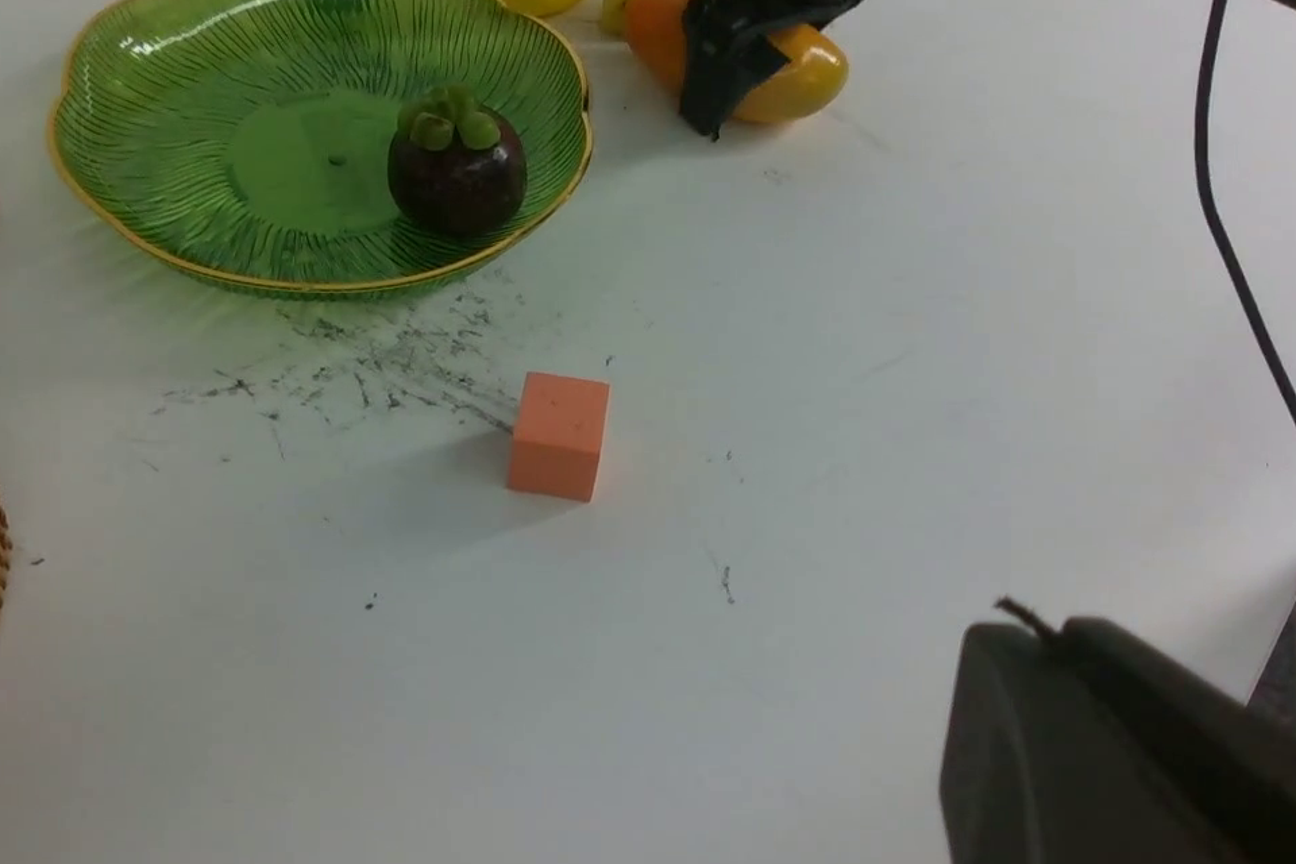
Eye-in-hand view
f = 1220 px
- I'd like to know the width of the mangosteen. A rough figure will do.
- 6 cm
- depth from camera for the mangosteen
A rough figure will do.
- 53 cm
